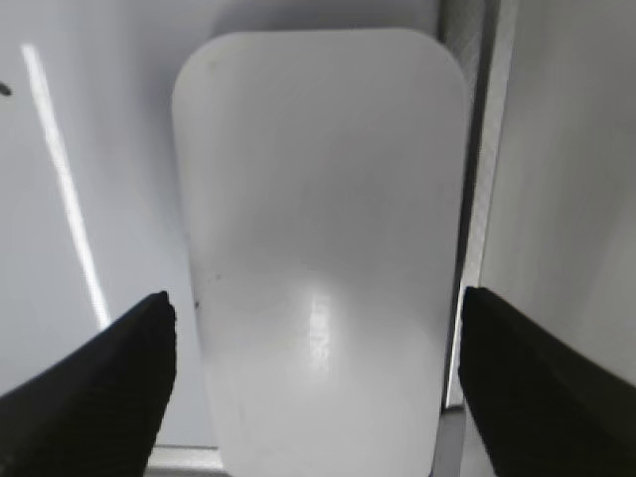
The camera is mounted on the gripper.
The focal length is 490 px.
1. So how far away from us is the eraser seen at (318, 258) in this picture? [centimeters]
Around 11.0 cm.
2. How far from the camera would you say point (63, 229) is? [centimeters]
Around 14.8 cm.
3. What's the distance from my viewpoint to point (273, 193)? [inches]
Around 4.1 in.
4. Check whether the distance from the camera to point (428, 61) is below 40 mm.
No.
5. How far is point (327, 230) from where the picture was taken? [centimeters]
Around 10.7 cm.
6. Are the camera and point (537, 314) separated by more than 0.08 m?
Yes.
